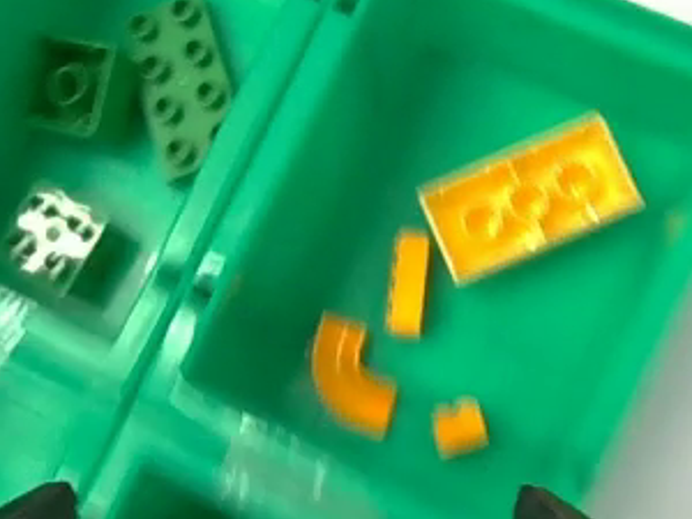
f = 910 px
A person stands in front of the camera, facing it. Which of their hands, right or left, is farther from the orange legos located at 533,197?
right
Going to the orange legos located at 533,197 after the green legos located at 178,65, would the gripper head right or left?
right
